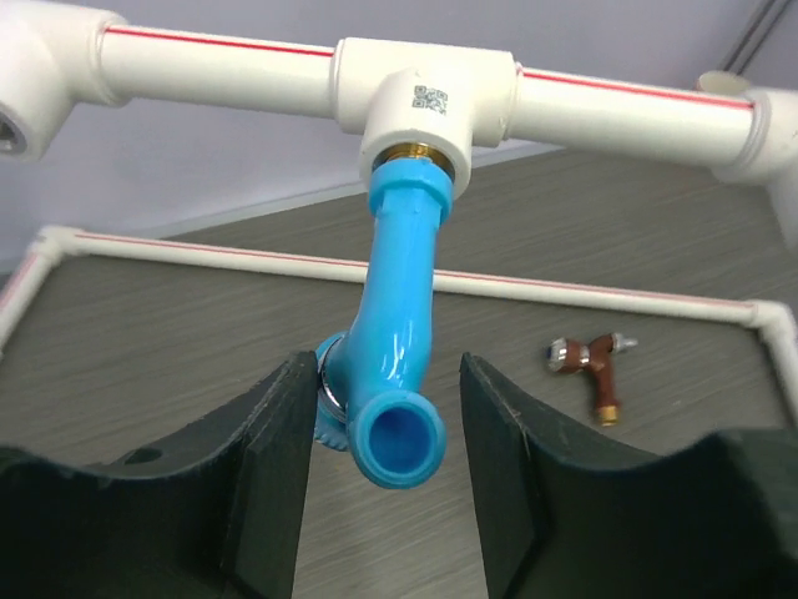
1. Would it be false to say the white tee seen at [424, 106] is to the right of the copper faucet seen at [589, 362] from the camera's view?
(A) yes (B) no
A
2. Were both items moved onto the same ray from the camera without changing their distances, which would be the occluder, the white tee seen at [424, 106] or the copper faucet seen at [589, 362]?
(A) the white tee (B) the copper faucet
A
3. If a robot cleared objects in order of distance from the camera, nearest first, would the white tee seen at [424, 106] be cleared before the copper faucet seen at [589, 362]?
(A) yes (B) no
A
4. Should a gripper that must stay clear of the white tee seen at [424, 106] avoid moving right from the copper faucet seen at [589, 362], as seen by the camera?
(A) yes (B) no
B
